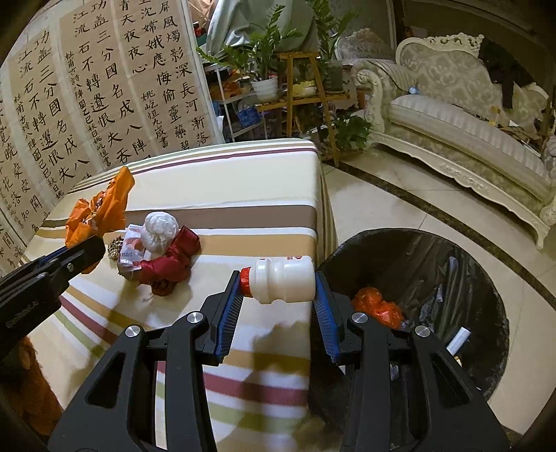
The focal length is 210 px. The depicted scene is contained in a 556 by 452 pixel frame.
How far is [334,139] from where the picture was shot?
1.259m

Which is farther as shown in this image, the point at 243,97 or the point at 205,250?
the point at 243,97

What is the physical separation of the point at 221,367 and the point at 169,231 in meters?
0.122

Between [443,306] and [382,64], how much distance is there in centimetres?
152.1

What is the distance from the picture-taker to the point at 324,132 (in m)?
1.284

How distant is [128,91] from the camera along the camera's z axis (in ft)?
2.069

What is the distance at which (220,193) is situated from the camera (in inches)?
9.76

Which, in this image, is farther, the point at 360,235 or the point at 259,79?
the point at 259,79

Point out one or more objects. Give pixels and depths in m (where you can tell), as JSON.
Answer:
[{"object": "red cap", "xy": [245, 281], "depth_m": 0.111}, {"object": "black-lined bin", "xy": [434, 264], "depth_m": 0.240}, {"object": "orange bag", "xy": [377, 308], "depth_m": 0.252}, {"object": "white paper ball", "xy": [161, 228], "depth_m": 0.170}, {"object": "white tube", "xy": [459, 341]}, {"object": "red crumpled wrapper", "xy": [170, 264], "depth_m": 0.148}]

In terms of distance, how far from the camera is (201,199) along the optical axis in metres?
0.246

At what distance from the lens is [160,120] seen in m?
0.814

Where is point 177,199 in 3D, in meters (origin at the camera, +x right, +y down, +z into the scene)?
(-0.132, -0.034, 0.256)

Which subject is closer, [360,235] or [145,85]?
[360,235]

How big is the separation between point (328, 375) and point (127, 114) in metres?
1.097

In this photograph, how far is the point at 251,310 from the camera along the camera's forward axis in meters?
0.141

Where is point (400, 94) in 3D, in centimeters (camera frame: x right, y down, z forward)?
(85.7, -92.2, 112.7)

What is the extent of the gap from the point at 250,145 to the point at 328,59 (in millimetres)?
1001

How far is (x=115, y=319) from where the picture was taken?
0.142 metres
